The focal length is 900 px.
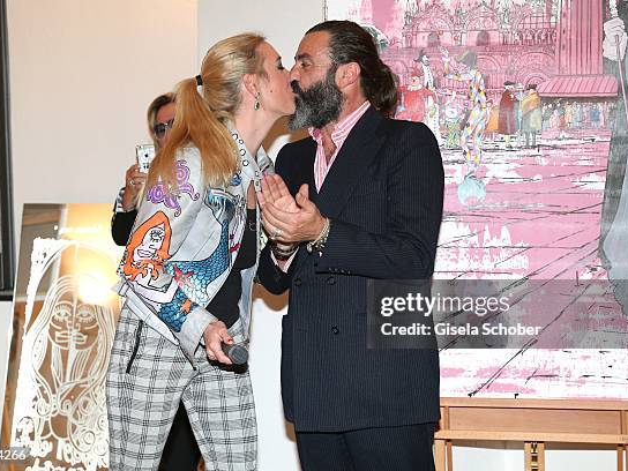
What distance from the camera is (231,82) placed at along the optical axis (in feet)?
8.09

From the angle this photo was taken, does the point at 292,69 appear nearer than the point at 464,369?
Yes

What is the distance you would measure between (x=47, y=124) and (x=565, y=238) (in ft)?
8.05

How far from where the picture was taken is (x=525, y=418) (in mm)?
3228

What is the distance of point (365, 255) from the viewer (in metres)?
2.21

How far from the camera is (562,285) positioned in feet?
10.5

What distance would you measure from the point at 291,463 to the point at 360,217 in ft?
4.77

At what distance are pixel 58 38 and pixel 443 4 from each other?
1.94m

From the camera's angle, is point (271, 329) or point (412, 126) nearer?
point (412, 126)

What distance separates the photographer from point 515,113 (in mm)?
3225

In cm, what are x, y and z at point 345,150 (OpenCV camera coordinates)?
(9, -23, 242)

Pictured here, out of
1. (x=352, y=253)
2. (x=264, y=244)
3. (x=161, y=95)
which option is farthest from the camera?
(x=161, y=95)

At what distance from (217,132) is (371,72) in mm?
555

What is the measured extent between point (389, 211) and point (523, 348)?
1.15 meters

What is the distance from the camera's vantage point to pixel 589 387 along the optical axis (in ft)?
10.5

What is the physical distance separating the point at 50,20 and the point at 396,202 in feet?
8.47

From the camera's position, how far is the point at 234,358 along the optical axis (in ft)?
6.78

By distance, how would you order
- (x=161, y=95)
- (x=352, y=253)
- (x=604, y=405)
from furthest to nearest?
(x=161, y=95) > (x=604, y=405) > (x=352, y=253)

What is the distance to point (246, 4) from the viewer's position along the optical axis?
3.43m

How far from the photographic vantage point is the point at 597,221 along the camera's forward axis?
10.4 ft

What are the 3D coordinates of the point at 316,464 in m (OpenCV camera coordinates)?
(0.01, 0.62, 2.42)

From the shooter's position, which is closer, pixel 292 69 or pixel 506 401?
pixel 292 69

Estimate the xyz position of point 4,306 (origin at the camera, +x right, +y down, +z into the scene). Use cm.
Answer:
(-149, 34, 430)
